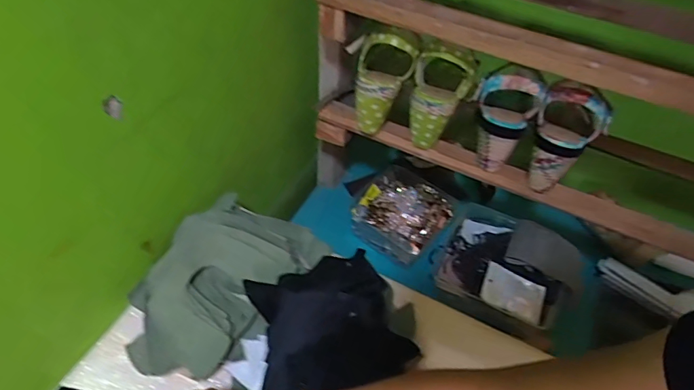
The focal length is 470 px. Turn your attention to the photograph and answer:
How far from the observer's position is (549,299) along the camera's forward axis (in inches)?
29.89

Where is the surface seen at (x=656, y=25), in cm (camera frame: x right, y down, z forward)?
(40.4, -22.1, 60.8)

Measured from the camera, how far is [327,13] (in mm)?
613

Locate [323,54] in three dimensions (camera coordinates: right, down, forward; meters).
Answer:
(-0.036, -0.219, 0.723)

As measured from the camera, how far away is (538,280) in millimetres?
758

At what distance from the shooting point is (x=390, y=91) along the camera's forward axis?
2.071 ft

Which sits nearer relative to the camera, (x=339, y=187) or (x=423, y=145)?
(x=423, y=145)

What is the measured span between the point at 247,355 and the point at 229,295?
0.243 feet

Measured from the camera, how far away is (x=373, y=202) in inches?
33.43

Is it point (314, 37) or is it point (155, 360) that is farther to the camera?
point (314, 37)

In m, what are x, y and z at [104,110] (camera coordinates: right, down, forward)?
(-0.233, -0.081, 0.448)

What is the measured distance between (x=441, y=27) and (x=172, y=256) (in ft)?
1.41

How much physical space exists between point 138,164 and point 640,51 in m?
0.77

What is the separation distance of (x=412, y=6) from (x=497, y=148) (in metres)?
0.21

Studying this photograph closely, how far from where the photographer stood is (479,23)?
0.54m

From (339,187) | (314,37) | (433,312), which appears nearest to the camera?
(433,312)

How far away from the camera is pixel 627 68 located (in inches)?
19.76

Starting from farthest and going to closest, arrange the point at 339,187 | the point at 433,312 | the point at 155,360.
the point at 339,187 > the point at 433,312 > the point at 155,360

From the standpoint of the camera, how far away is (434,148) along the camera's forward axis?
67.6cm

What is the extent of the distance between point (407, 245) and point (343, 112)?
0.846 feet

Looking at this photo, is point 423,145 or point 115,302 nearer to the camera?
point 115,302

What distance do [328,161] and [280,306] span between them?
16.24 inches

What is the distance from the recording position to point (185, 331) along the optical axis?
21.57 inches
